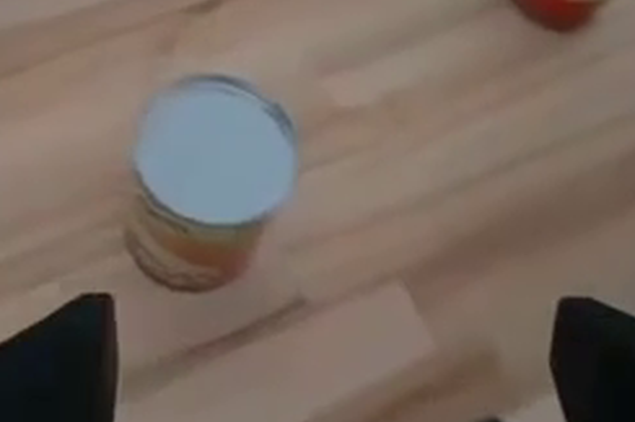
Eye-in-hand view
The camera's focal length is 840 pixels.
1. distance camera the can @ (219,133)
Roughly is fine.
344 mm
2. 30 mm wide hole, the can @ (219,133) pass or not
Nope
